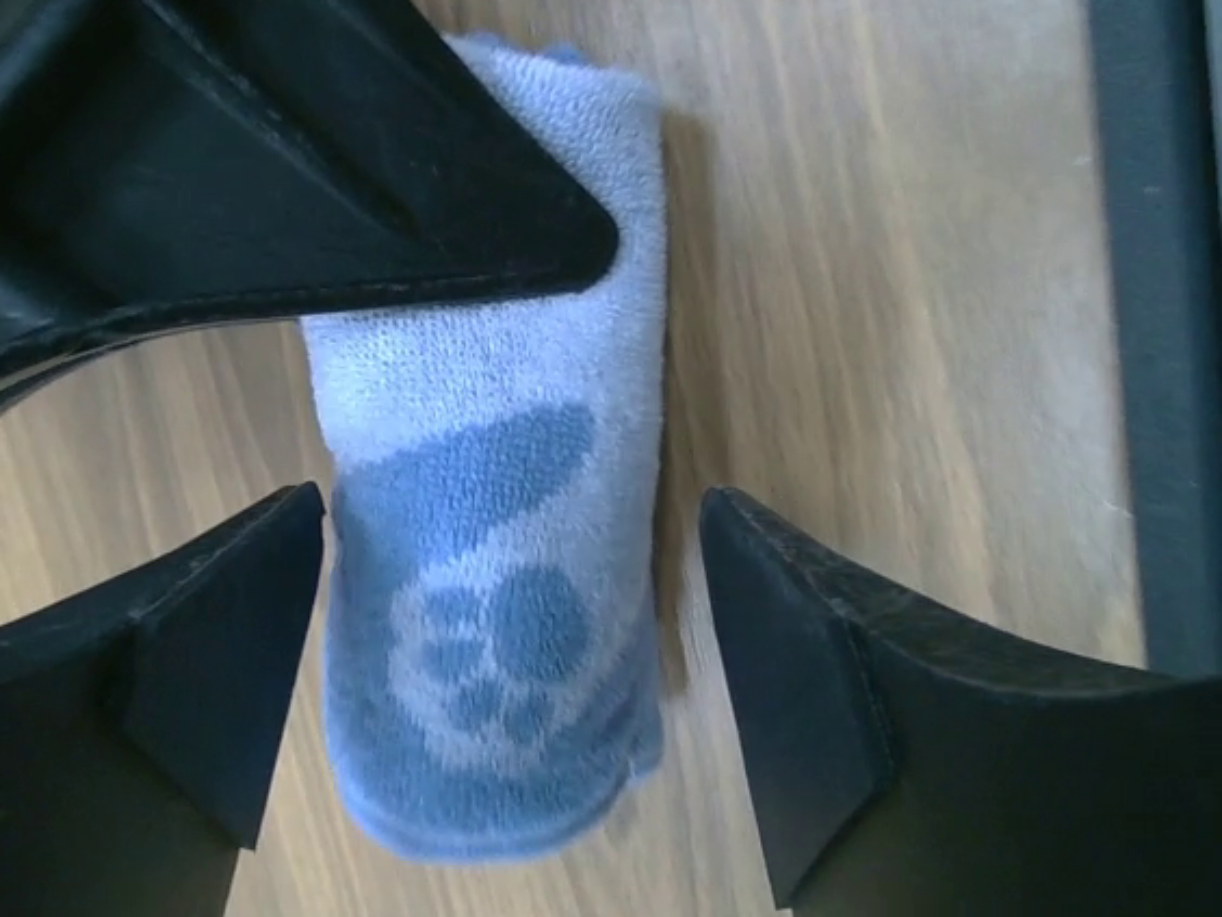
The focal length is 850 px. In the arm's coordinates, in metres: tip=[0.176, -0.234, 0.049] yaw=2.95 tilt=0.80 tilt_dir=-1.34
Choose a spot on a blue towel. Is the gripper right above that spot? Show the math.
Blue towel: at (495, 592)
Spot straight below the gripper: (510, 501)
Gap right in the image ≈ 0.003 m
Gap up in the image ≈ -0.012 m
Image right, in the arm's axes = (cos(yaw), sin(yaw)) = (cos(2.95), sin(2.95)) = (-0.982, 0.190)
Image up, in the arm's axes = (-sin(yaw), cos(yaw)) = (-0.190, -0.982)
Move = gap right * image right + gap up * image up = 0.003 * (-0.982, 0.190) + (-0.012) * (-0.190, -0.982) = (-0.001, 0.012) m
Target = tip + move = (0.176, -0.234) + (-0.001, 0.012) = (0.175, -0.222) m
Length of the move = sqrt((-0.001)^2 + 0.012^2) = 0.012 m
Lined up (within 0.02 m)? 0.012 < 0.02, so yes
